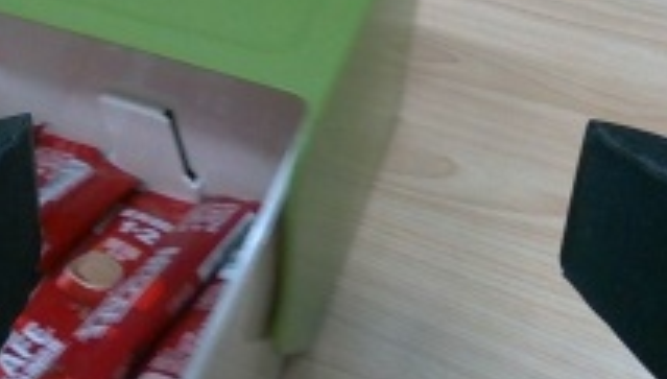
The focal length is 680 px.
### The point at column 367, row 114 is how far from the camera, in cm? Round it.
Roughly 21 cm

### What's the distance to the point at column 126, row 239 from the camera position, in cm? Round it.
Roughly 21 cm

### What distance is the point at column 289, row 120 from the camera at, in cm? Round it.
Roughly 19 cm

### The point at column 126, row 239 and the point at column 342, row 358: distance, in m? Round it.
Roughly 0.09 m

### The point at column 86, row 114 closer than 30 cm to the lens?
Yep

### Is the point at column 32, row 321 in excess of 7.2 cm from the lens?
Yep

